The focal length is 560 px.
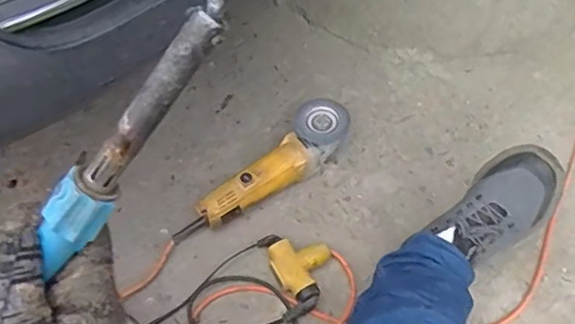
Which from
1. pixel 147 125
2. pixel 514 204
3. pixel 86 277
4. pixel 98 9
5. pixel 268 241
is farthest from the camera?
pixel 268 241

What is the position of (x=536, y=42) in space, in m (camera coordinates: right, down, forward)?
(0.430, -0.206, 0.985)

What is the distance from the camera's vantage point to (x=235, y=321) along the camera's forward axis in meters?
0.78

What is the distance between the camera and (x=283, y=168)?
2.702ft

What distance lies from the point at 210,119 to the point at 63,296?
0.65 meters

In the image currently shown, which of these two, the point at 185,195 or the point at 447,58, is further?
the point at 447,58

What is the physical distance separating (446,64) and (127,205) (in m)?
0.57

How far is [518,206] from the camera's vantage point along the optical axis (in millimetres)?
700

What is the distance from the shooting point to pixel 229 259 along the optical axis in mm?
804

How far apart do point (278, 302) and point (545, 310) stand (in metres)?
0.38

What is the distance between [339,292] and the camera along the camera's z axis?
2.652 feet

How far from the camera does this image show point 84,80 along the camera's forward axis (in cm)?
50.1

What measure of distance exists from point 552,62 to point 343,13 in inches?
14.53

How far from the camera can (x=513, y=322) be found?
794 millimetres

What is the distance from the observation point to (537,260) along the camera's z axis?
32.93 inches

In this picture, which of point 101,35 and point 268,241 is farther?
point 268,241

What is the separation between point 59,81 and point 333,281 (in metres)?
0.48

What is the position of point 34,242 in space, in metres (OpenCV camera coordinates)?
(-0.121, 0.038, 0.266)

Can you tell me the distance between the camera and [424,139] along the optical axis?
0.93 meters

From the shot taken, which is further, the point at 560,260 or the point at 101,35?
the point at 560,260

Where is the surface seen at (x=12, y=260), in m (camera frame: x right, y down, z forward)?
(-0.127, 0.045, 0.257)

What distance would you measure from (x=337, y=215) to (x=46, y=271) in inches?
24.03

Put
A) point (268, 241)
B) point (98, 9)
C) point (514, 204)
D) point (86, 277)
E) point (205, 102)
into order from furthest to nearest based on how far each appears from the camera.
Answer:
point (205, 102) > point (268, 241) > point (514, 204) > point (98, 9) > point (86, 277)
